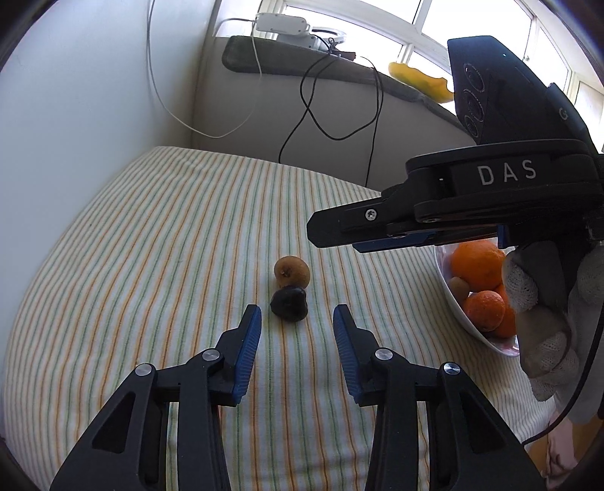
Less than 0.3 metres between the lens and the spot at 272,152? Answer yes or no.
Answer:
No.
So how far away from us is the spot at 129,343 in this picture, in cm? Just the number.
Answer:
11
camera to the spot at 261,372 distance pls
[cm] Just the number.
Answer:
12
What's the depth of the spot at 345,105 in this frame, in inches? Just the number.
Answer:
16
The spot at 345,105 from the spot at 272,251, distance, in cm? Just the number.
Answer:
38
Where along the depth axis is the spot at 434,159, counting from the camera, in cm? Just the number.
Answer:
6
